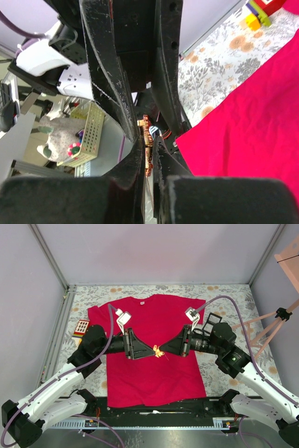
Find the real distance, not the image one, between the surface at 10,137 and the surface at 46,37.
about 2245 mm

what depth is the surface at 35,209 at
about 31 mm

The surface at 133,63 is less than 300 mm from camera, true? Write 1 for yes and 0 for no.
1

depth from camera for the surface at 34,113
about 2497 mm

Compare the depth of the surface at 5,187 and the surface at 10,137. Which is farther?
the surface at 10,137

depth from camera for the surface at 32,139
about 2395 mm

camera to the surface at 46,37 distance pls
about 351 mm

